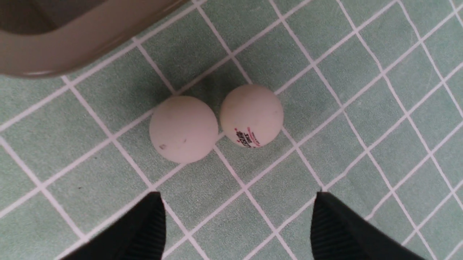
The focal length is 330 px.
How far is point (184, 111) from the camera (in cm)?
18.2
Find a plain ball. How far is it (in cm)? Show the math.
Pixel: (183, 125)
Endpoints: (149, 129), (218, 129)
Apparent span = 218 - 149 = 69 px
True span ≈ 3.9 cm
Depth = focal length · true span / apparent span = 330 · 3.9 / 69 = 18.7 cm
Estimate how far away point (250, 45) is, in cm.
23.0
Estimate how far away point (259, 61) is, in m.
0.231
